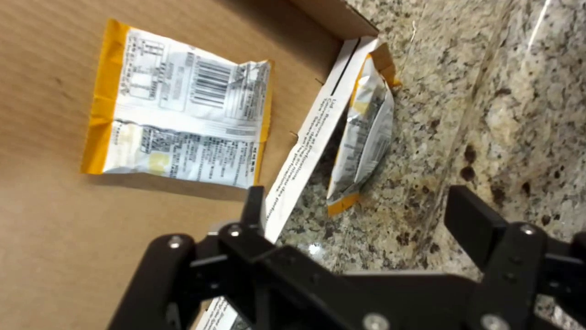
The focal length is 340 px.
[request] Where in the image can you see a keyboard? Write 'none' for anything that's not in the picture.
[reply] none
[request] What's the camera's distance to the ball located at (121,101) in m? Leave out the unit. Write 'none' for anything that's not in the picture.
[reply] none
